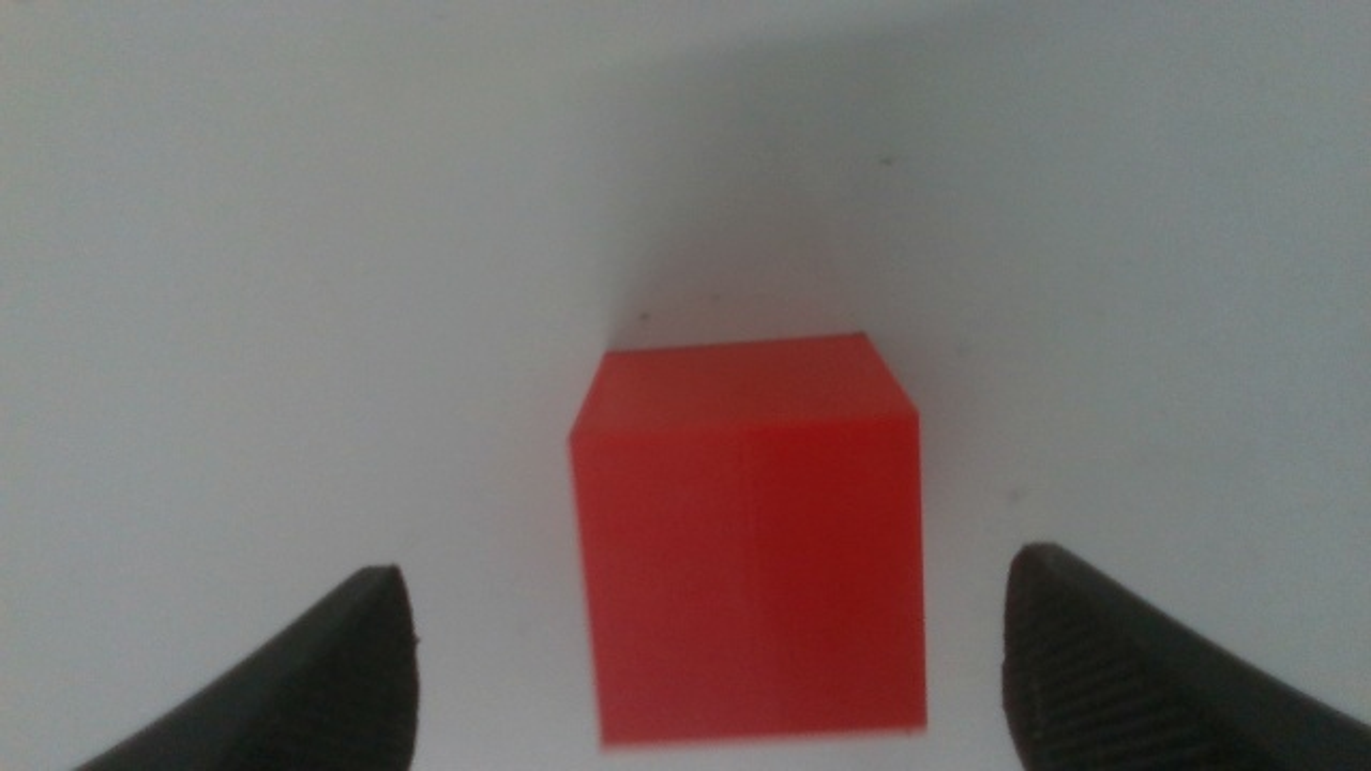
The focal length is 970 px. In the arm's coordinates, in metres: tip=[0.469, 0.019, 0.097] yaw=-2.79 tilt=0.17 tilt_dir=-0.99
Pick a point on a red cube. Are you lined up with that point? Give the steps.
Red cube: pixel (746, 542)
Spot straight below the gripper: (726, 556)
Error right in the picture ≈ 0.003 m
Error up in the picture ≈ 0.002 m
Picture right, in the arm's axes = (cos(yaw), sin(yaw)) = (cos(-2.79), sin(-2.79)) = (-0.939, -0.344)
Picture up, in the arm's axes = (-sin(yaw), cos(yaw)) = (0.344, -0.939)
Move = error right · picture right + error up · picture up = 0.003 · (-0.939, -0.344) + 0.002 · (0.344, -0.939) = (-0.002, -0.003) m
Target = tip + move = (0.469, 0.019) + (-0.002, -0.003) = (0.467, 0.016) m
Distance to move = √((-0.002)² + (-0.003)²) = 0.004 m
Lined up (within 0.02 m)? 0.004 < 0.02, so yes
